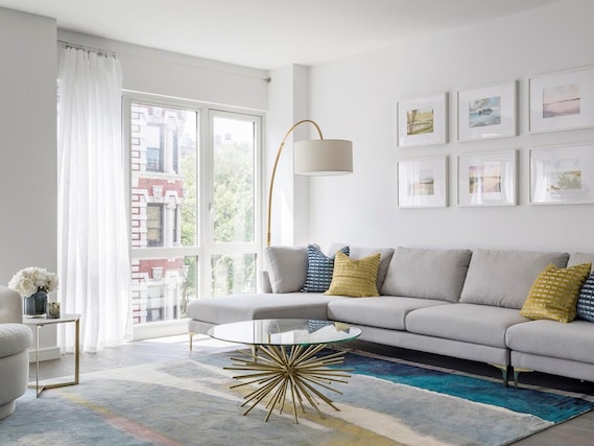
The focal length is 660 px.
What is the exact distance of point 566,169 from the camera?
4.93 metres

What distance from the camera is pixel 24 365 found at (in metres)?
3.82

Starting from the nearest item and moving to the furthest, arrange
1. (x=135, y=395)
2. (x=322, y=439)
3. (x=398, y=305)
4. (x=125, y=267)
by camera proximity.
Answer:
(x=322, y=439), (x=135, y=395), (x=398, y=305), (x=125, y=267)

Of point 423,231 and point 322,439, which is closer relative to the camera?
point 322,439

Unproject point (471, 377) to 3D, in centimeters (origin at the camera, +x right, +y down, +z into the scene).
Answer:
(119, 106, 454)

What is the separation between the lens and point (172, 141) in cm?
654

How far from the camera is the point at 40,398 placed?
4.09 meters

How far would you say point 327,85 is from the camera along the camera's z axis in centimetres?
681

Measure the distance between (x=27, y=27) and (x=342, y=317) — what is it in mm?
3376

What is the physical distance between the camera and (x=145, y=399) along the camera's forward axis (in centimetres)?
404

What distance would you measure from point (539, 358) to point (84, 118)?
161 inches

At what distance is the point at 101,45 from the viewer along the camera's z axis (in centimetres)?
592

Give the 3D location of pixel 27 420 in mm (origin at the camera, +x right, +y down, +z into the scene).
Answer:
(-1471, 1078, 3629)

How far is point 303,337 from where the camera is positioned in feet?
12.3

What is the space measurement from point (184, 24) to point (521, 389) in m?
3.83

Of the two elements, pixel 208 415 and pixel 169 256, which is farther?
pixel 169 256

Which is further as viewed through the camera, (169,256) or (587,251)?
(169,256)

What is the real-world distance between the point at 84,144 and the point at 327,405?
3.23 m

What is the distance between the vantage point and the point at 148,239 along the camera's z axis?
633 cm

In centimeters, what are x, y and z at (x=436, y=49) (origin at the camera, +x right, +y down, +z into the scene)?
(123, -152, 581)

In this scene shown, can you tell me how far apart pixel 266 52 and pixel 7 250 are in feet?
9.82

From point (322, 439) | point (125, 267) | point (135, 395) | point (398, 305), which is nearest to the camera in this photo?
point (322, 439)

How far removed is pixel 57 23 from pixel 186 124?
160 cm
